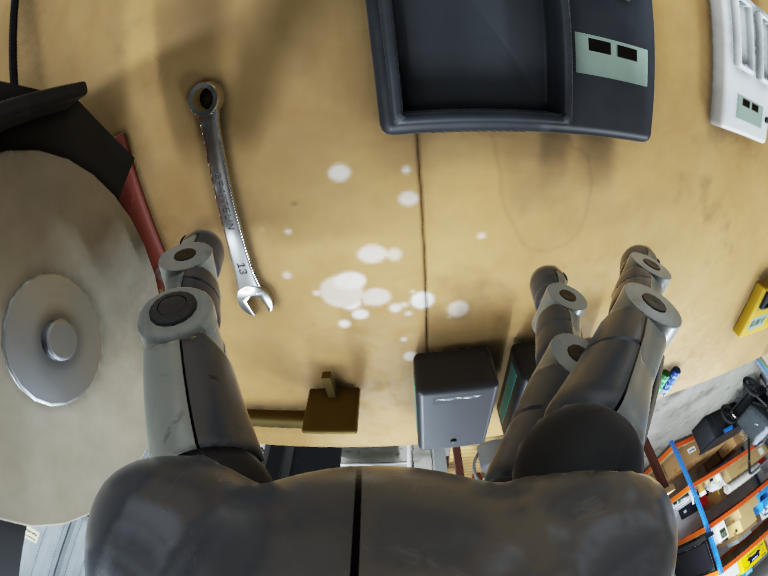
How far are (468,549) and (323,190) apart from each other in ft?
0.643

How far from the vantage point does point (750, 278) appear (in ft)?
0.731

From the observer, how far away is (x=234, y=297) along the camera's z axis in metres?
0.242

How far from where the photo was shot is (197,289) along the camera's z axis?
0.341ft

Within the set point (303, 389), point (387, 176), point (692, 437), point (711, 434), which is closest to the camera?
point (387, 176)

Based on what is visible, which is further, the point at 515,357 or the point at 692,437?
the point at 692,437

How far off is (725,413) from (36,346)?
190.76 inches

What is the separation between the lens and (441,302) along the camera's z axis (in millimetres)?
242

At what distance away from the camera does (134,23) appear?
4.65 inches

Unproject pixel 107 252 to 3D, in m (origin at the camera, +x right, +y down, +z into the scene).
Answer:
(-0.128, -0.016, 0.114)

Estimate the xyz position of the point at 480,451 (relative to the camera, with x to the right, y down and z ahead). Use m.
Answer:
(0.543, 0.920, 1.638)

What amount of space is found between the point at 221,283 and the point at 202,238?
104mm

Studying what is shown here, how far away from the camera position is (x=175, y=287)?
111mm

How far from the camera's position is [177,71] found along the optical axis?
0.472ft

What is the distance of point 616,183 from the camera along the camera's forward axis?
0.183 m

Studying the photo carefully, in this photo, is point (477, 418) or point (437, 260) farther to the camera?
point (477, 418)

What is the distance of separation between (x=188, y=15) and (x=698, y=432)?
189.67 inches

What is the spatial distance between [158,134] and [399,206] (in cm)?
17.1

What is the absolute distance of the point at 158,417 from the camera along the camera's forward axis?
6.2 cm

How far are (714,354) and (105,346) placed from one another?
639 mm

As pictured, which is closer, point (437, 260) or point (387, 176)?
point (387, 176)

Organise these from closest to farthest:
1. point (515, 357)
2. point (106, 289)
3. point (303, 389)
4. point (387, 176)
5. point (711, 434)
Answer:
point (106, 289), point (387, 176), point (515, 357), point (303, 389), point (711, 434)

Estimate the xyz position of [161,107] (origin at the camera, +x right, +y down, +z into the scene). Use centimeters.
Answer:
(-14.4, -11.7, 15.6)
